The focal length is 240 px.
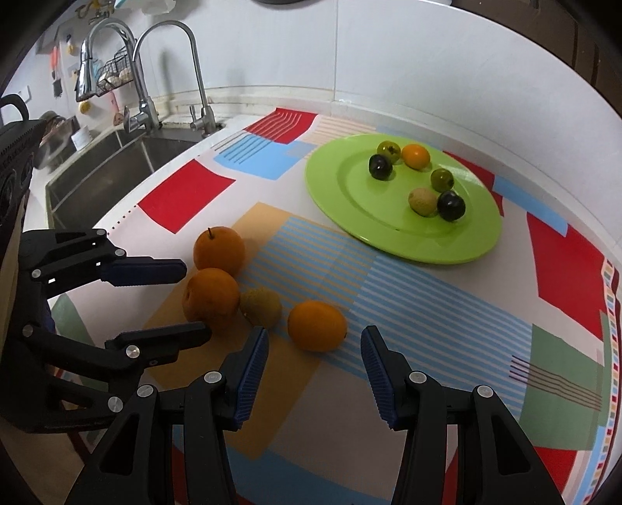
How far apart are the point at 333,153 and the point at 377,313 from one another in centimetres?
19.2

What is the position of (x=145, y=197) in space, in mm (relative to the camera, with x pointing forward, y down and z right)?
(223, -83, -201)

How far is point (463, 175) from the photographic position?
245mm

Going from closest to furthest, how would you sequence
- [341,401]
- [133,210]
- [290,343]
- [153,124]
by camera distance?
[341,401] < [290,343] < [133,210] < [153,124]

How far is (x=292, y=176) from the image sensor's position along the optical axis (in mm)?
256

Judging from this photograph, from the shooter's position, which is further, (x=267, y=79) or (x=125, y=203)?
(x=267, y=79)

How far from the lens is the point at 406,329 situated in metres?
0.15

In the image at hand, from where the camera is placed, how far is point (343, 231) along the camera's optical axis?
0.21 metres

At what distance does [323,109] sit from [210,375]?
39.7 centimetres

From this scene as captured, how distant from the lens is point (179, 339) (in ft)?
0.35

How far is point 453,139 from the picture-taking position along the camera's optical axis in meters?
0.26

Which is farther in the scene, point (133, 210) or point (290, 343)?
point (133, 210)

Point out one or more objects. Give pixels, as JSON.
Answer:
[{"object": "steel sink", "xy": [104, 163]}]

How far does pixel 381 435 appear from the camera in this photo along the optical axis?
0.11 meters

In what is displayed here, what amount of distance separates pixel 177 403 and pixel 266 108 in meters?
0.47

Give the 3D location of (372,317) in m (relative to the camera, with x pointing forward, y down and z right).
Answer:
(0.160, 0.035, 0.040)

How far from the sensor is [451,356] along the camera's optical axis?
0.14 metres

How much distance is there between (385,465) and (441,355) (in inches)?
3.30
